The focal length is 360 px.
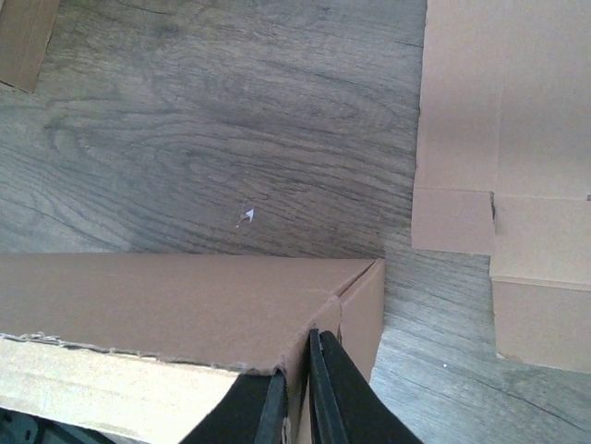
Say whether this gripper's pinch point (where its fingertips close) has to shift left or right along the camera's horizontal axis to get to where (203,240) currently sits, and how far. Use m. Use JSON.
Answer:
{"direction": "left", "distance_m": 0.089}

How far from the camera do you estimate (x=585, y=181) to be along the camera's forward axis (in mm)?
257

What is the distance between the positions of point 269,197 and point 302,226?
4.2cm

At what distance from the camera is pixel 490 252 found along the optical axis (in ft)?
0.805

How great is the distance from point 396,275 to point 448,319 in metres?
0.051

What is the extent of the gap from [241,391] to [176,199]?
325 mm

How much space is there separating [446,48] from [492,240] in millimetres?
162

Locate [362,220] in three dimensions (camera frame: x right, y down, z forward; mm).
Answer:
(58, -1, 305)

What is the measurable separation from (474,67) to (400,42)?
6.5 cm

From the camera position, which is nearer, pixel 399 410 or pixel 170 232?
pixel 399 410

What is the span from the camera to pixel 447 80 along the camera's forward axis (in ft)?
0.959

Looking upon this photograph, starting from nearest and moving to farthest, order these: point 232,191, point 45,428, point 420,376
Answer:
point 420,376
point 232,191
point 45,428

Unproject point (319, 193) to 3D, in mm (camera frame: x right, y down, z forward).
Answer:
(22, -25, 319)

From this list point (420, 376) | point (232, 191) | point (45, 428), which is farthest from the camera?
point (45, 428)

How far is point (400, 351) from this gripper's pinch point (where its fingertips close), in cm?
21.9

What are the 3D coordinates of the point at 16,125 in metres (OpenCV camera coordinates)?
(-0.347, -0.121, 0.446)

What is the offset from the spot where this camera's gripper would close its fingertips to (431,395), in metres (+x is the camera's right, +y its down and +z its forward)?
(0.105, 0.099, 0.181)

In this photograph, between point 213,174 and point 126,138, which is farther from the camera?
point 126,138

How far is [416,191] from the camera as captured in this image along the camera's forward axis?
0.289 metres

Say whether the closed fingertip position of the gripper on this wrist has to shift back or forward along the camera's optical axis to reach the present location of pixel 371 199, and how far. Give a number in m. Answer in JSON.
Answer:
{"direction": "forward", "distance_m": 0.209}

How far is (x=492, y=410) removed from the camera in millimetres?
262

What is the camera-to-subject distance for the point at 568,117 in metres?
0.264

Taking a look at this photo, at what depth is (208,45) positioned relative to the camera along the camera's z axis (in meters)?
0.370

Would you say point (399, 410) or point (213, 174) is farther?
point (213, 174)

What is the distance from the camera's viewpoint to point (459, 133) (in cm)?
28.5

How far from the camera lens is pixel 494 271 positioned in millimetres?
269

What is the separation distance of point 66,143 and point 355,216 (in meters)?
0.348
